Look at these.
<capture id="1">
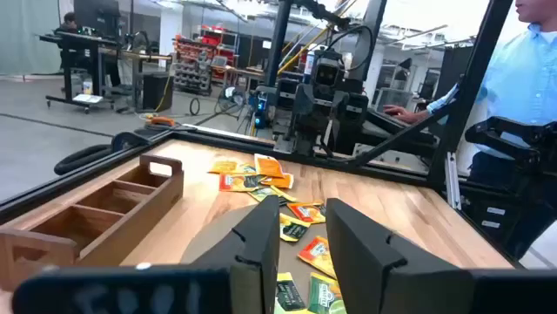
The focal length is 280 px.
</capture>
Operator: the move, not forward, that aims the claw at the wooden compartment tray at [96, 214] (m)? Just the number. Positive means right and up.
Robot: [-0.212, -0.105]
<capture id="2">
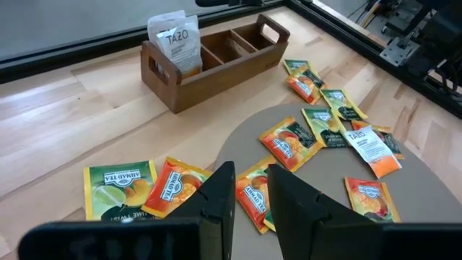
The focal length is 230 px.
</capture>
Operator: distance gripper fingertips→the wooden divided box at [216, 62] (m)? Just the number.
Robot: 0.260
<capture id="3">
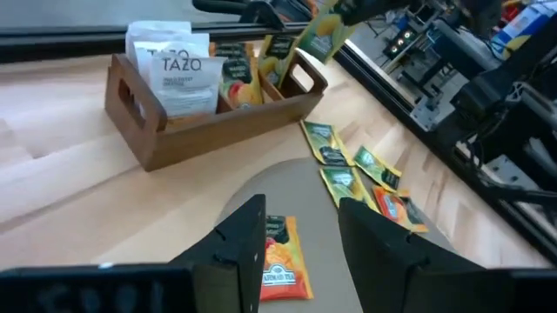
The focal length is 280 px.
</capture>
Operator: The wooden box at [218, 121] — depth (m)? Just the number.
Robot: 0.255
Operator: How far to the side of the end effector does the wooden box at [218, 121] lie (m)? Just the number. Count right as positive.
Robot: -0.068
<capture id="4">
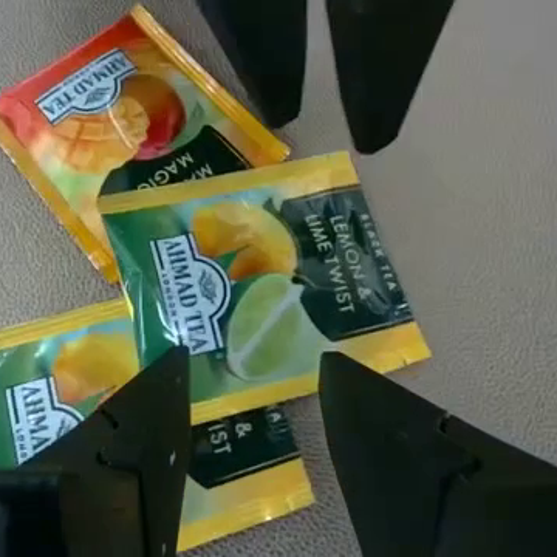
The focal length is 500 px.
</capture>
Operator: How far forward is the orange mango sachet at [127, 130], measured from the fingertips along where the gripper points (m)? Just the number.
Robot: 0.056
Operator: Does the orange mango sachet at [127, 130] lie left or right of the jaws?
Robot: left
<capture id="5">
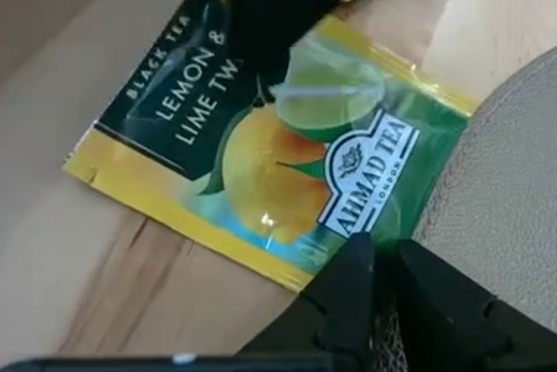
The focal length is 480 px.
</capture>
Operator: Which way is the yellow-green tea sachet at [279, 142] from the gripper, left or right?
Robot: left
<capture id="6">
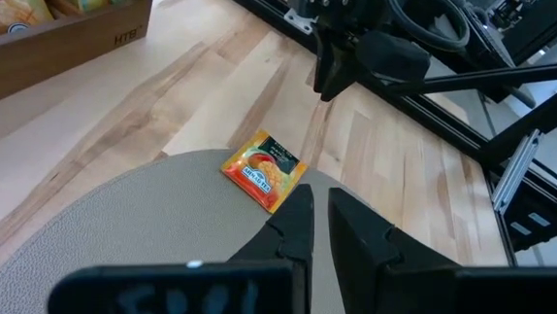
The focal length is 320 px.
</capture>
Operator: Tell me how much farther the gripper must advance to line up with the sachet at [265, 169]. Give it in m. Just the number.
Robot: 0.191
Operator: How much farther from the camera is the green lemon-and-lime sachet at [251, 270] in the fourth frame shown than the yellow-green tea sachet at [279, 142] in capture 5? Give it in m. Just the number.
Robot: 0.029
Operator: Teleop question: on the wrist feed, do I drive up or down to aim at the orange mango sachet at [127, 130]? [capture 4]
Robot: up
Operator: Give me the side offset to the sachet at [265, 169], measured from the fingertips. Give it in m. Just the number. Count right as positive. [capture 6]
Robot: -0.041
